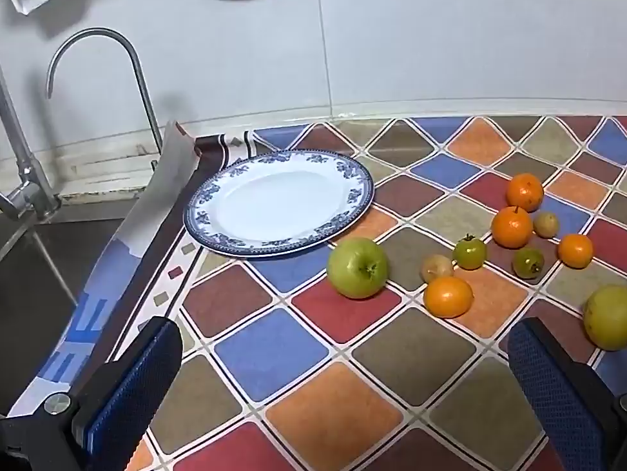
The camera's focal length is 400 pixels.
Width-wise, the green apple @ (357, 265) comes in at 4.9 cm.
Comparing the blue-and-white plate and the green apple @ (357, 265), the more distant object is the blue-and-white plate.
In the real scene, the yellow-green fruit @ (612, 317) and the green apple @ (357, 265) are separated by 20.0 cm, point to point.
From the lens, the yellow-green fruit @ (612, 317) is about 23.0 cm away.
